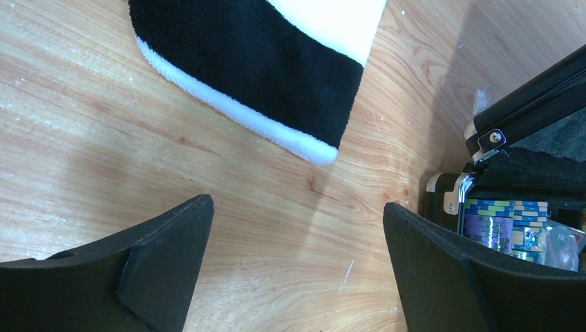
What's the straight distance from the spot at pixel <238, 238> over to the spot at pixel <474, 296>? Use cm. Roughly is fine. Around 12 cm, point to point.
The spot at pixel <470, 295> and the spot at pixel <231, 218>: distance? Use cm. Roughly is fine. approx 12 cm
How far from the camera would you say the spot at pixel <104, 186> is? Use cm. Roughly is fine. 13 cm or so.
For this image, determine the depth of the spot at pixel <470, 295>. Use cm. Roughly is fine. Maybe 7 cm.
How far is the spot at pixel <238, 238> from where the picture was taken? Use cm. Roughly is fine. Its depth is about 16 cm.
Tell which is farther away: the spot at pixel <231, 218> or the spot at pixel <81, 270>. The spot at pixel <231, 218> lies farther out.
